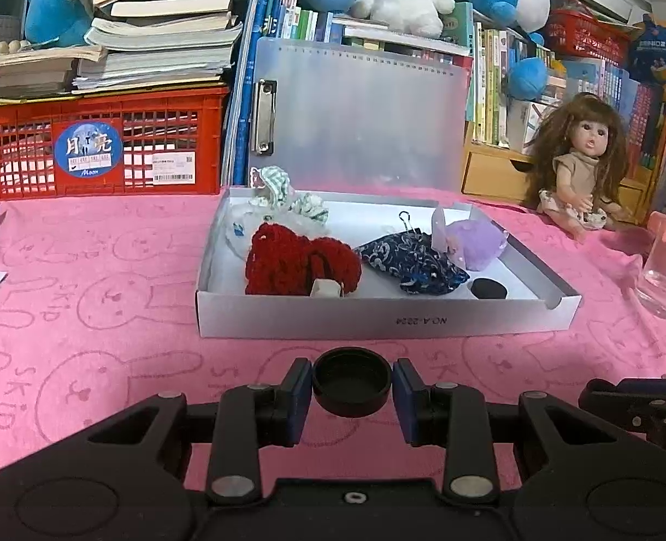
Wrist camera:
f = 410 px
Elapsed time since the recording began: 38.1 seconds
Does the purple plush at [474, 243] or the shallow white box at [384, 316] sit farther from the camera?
purple plush
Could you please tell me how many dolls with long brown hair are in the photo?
There is one doll with long brown hair.
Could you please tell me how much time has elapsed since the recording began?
38.1 seconds
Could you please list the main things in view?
Shallow box, cloth bundles, doll, books, crates, clipboard, plush toys, gripper
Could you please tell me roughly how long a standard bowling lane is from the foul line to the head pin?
It is about 18.3 metres, or 60 feet, long.
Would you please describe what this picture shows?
A black robot gripper holds a round black object over a pink cloth, with a shallow white box of small items in front of books, crates and a doll.
